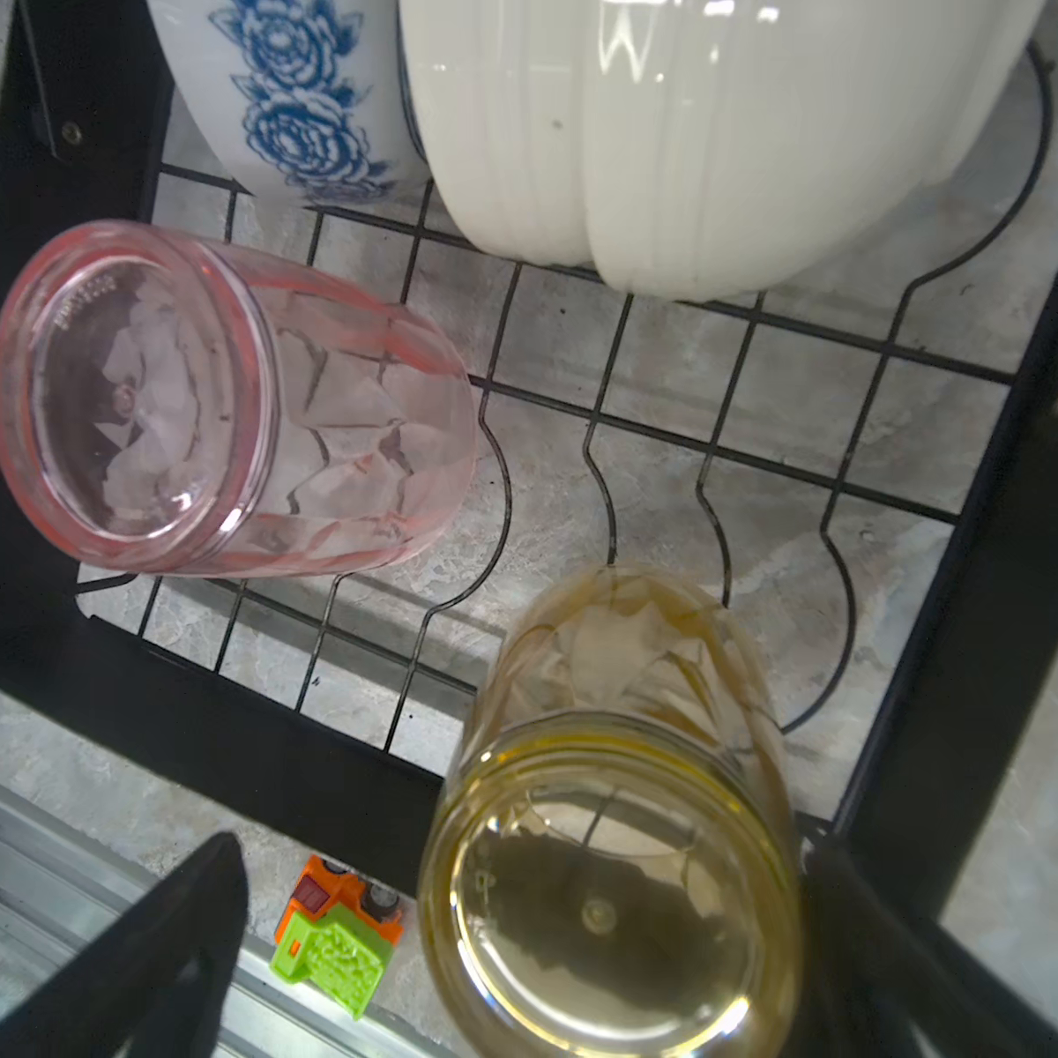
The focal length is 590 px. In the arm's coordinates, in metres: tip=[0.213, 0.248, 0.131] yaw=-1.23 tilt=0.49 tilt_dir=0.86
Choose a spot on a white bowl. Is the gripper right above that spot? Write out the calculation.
White bowl: pixel (685, 137)
Going straight down, the gripper lands at: (516, 867)
Offset right in the picture ≈ 0.026 m
Offset up in the picture ≈ 0.111 m
Picture right, in the arm's axes = (cos(yaw), sin(yaw)) = (cos(-1.23), sin(-1.23)) = (0.334, -0.942)
Picture up, in the arm's axes = (-sin(yaw), cos(yaw)) = (0.942, 0.334)
Move = offset right · picture right + offset up · picture up = 0.026 · (0.334, -0.942) + 0.111 · (0.942, 0.334) = (0.113, 0.013) m
New position = tip + move = (0.213, 0.248) + (0.113, 0.013) = (0.326, 0.261) m
Length of the move = √(0.113² + 0.013²) = 0.114 m
Lined up (within 0.02 m)? 0.114 ≥ 0.02, so no
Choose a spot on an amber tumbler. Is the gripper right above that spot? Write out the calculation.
Amber tumbler: pixel (607, 908)
Going straight down, the gripper lands at: (516, 867)
Offset right in the picture ≈ 0.015 m
Offset up in the picture ≈ 0.000 m
Picture right, in the arm's axes = (cos(yaw), sin(yaw)) = (cos(-1.23), sin(-1.23)) = (0.334, -0.942)
Picture up, in the arm's axes = (-sin(yaw), cos(yaw)) = (0.942, 0.334)
Move = offset right · picture right + offset up · picture up = 0.015 · (0.334, -0.942) + 0.000 · (0.942, 0.334) = (0.005, -0.014) m
New position = tip + move = (0.213, 0.248) + (0.005, -0.014) = (0.218, 0.234) m
Length of the move = √(0.005² + (-0.014)²) = 0.015 m
Lined up (within 0.02 m)? 0.015 < 0.02, so yes
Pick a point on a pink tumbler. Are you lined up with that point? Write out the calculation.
Pink tumbler: pixel (135, 383)
Going straight down, the gripper lands at: (516, 867)
Offset right in the picture ≈ -0.077 m
Offset up in the picture ≈ 0.076 m
Picture right, in the arm's axes = (cos(yaw), sin(yaw)) = (cos(-1.23), sin(-1.23)) = (0.334, -0.942)
Picture up, in the arm's axes = (-sin(yaw), cos(yaw)) = (0.942, 0.334)
Move = offset right · picture right + offset up · picture up = -0.077 · (0.334, -0.942) + 0.076 · (0.942, 0.334) = (0.046, 0.098) m
New position = tip + move = (0.213, 0.248) + (0.046, 0.098) = (0.259, 0.346) m
Length of the move = √(0.046² + 0.098²) = 0.108 m
Lined up (within 0.02 m)? 0.108 ≥ 0.02, so no
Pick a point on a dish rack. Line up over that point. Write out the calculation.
Dish rack: pixel (1006, 551)
Going straight down, the gripper lands at: (516, 867)
Offset right in the picture ≈ 0.100 m
Offset up in the picture ≈ 0.043 m
Picture right, in the arm's axes = (cos(yaw), sin(yaw)) = (cos(-1.23), sin(-1.23)) = (0.334, -0.942)
Picture up, in the arm's axes = (-sin(yaw), cos(yaw)) = (0.942, 0.334)
Move = offset right · picture right + offset up · picture up = 0.100 · (0.334, -0.942) + 0.043 · (0.942, 0.334) = (0.074, -0.080) m
New position = tip + move = (0.213, 0.248) + (0.074, -0.080) = (0.287, 0.168) m
Length of the move = √(0.074² + (-0.080)²) = 0.109 m
Lined up before the move (within 0.02 m)? 0.109 ≥ 0.02, so no
